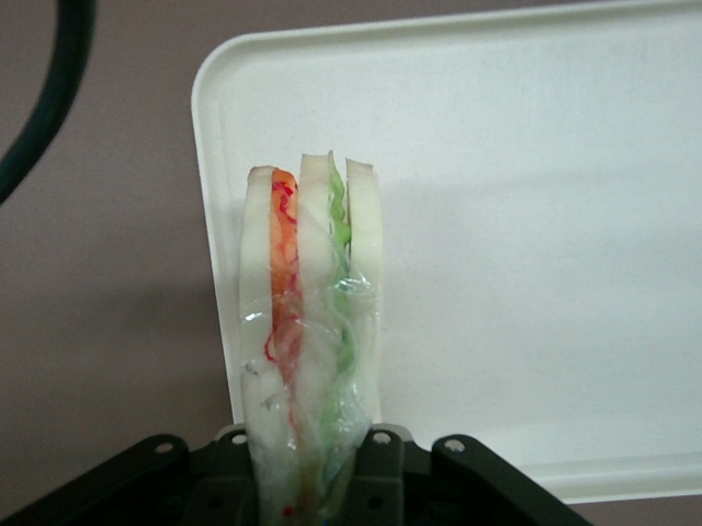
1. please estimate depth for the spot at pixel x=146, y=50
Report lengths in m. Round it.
0.22 meters.
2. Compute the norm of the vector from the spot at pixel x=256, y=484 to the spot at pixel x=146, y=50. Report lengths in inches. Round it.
9 inches.
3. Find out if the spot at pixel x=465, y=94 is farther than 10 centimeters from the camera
Yes.
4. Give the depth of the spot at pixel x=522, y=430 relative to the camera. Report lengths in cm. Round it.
25 centimeters.
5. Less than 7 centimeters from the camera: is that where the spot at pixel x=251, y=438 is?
No.
